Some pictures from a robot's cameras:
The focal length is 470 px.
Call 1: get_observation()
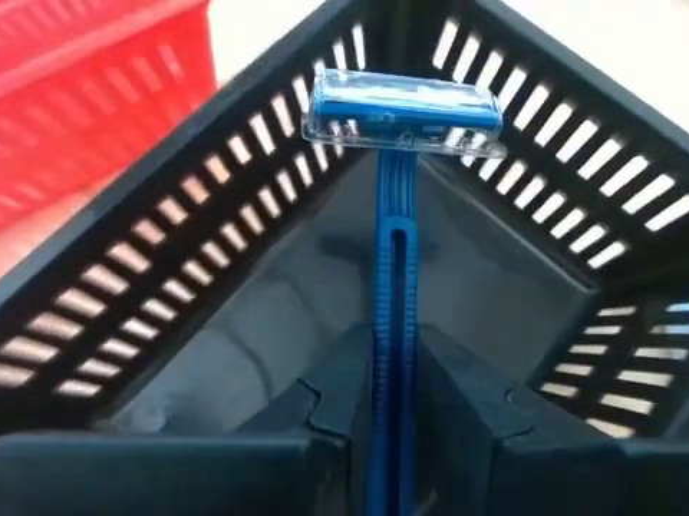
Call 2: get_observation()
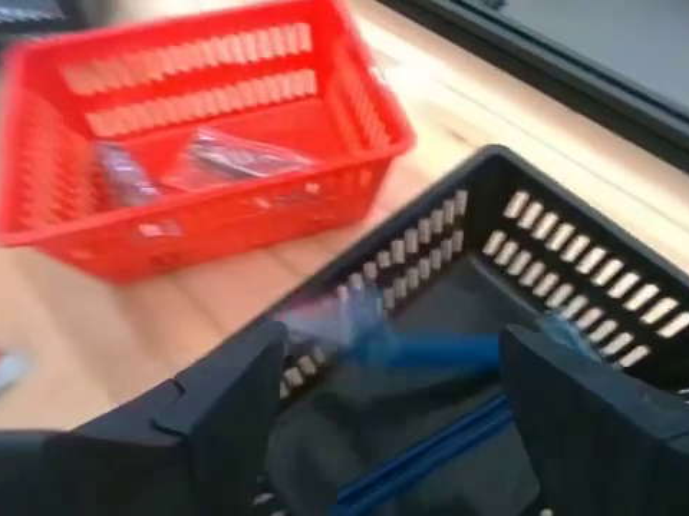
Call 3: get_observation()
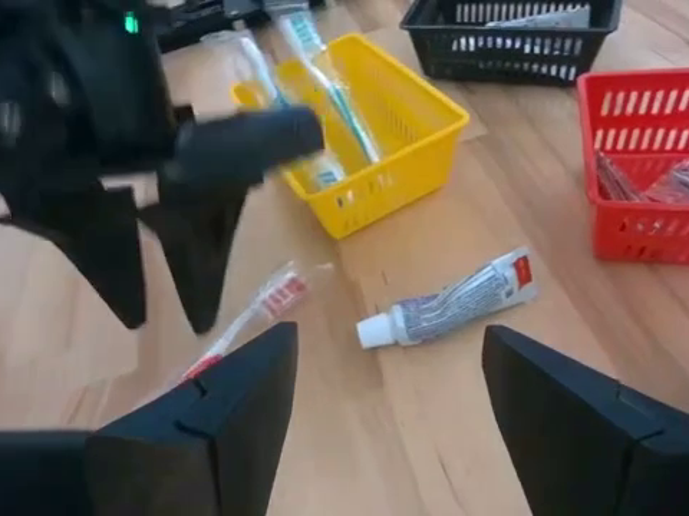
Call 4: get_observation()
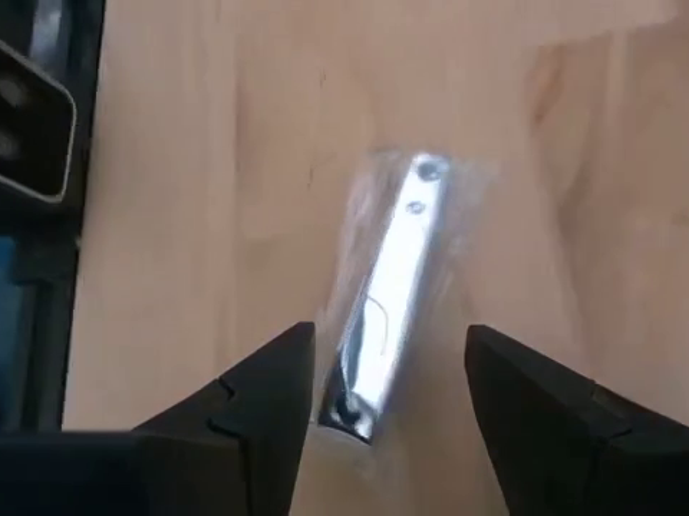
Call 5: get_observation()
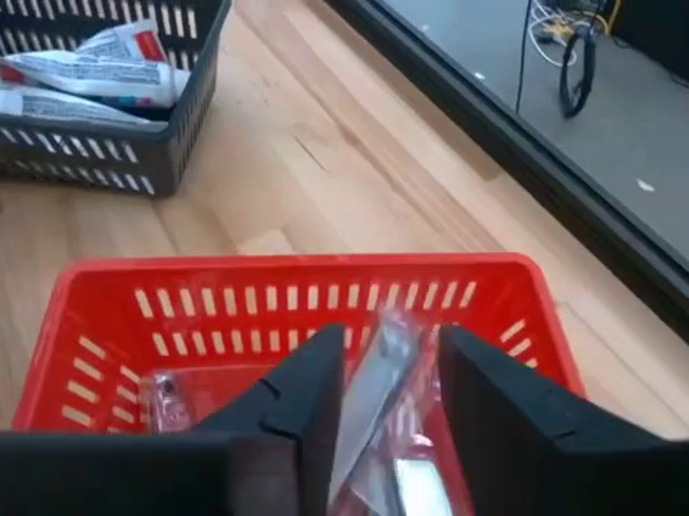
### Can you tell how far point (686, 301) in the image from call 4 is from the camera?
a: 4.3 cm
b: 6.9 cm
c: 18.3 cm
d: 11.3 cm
d

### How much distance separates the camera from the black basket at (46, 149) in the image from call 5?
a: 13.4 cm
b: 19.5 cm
b

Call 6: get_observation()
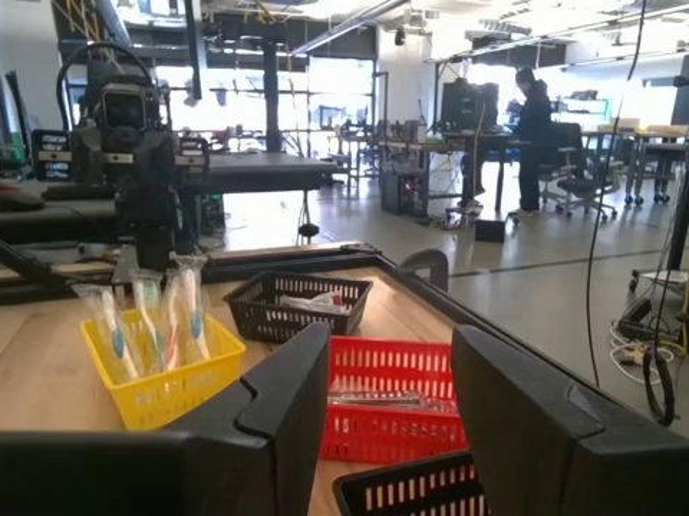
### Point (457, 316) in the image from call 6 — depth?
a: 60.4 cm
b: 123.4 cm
a

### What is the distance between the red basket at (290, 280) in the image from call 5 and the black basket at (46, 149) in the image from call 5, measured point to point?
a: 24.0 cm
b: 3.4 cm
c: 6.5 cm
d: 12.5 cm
d

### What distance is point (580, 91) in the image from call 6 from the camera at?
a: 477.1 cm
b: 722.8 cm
a

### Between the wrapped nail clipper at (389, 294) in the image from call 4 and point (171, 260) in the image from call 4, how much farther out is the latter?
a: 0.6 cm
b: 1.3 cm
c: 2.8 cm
c

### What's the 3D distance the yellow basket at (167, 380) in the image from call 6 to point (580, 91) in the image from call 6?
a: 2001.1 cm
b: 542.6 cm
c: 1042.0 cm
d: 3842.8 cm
b

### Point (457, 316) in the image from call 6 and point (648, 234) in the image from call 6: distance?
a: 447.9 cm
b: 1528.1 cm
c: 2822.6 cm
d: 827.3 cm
a

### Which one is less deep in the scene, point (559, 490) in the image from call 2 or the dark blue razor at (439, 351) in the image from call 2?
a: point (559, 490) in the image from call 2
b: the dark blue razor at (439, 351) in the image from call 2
a

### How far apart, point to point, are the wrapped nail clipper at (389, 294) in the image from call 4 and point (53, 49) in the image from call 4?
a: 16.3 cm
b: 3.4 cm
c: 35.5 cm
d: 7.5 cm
a

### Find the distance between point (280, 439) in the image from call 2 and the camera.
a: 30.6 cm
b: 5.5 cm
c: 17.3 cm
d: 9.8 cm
c

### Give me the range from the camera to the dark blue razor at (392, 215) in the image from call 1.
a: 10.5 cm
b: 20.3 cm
a

